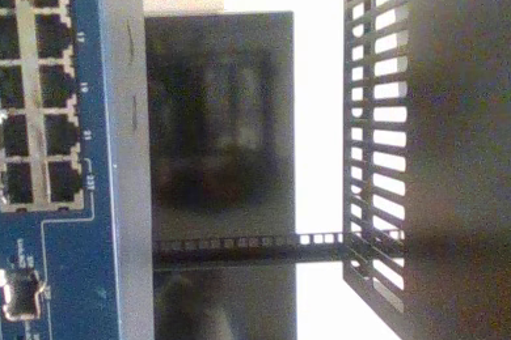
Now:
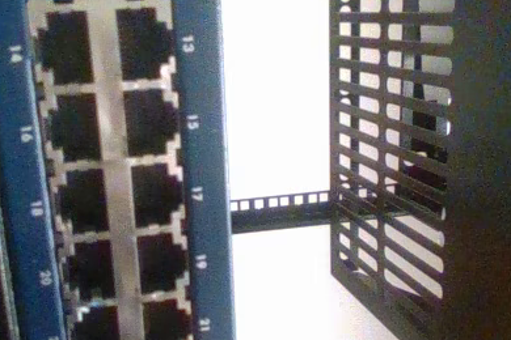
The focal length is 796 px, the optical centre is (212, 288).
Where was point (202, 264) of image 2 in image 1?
[84, 91]
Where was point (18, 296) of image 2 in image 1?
out of view
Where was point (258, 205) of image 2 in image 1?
[303, 244]
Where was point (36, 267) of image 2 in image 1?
out of view
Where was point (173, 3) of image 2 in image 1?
out of view
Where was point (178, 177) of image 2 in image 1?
[68, 26]
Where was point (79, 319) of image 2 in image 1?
out of view
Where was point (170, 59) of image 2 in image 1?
out of view
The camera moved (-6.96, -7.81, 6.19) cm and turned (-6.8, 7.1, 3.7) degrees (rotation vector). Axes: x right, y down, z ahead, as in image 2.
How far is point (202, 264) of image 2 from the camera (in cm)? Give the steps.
In image 1: (84, 91)
Lens distortion: small
With the camera's turn undone = (84, 91) rotated by (6.8, -7.1, -3.7) degrees = (-43, -8)
Shift in y = -8 - 264 = -272 px
Pixels from centre = -8 - 288 = -296 px
Depth = (focal length * move down - pixels from centre * move ahead) / shift = (796 * (-7.81) - (-296) * 6.19) / (-272) = (-6216.76 - (-1832.24)) / (-272) = -4384.52 / (-272) = 16.1 cm
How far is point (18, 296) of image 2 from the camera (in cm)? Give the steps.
In image 1: out of view, so can't triangulate
Estimated depth: about 15.6 cm
